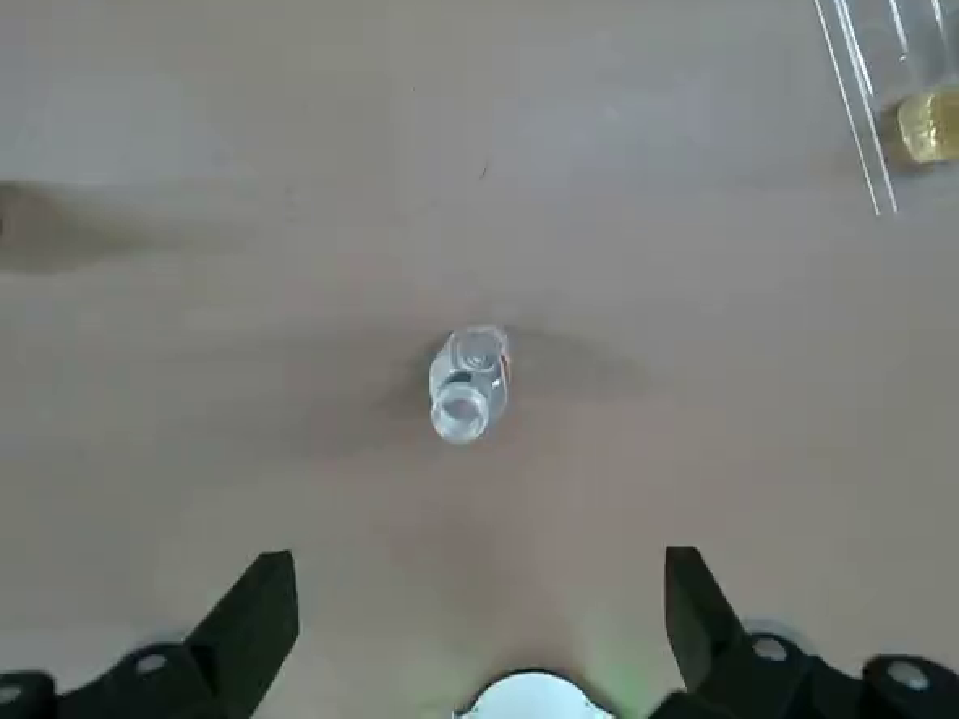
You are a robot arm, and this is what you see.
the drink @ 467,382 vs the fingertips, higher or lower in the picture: Higher
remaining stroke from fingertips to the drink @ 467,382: 31 centimeters
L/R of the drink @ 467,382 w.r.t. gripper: Left
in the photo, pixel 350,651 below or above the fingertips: Below
